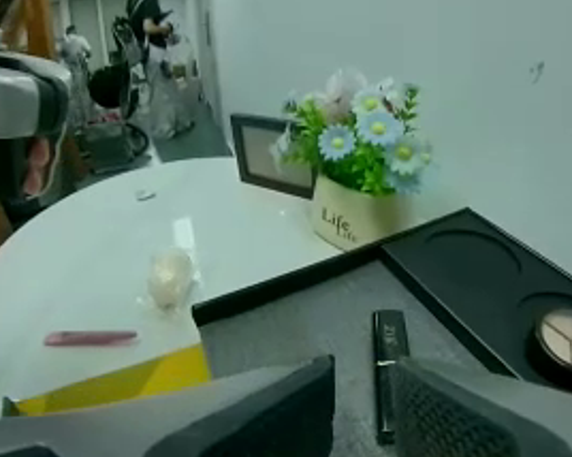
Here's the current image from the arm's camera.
> I need to know: is the surface at x=509, y=423 over 0.028 m from the camera?
Yes
> distance from camera to the surface at x=135, y=48 (metres)? Reply in plain English.
The depth is 2.721 m.
> Report the point-to-point distance between the surface at x=159, y=268 and the surface at x=188, y=137. Give it in metres. Reply in plain English.
The distance is about 3.150 m.
> What's the range from the camera to the surface at x=502, y=176 (metres)? Reply in plain English.
Somewhere near 0.292 m.
> Of the surface at x=159, y=268 and the surface at x=188, y=137, which has the smaller depth? Reply in plain English.
It looks like the surface at x=159, y=268 is nearer.
> What's the camera's distance to the surface at x=278, y=97 (metres)? Reply in plain English.
About 1.042 m.
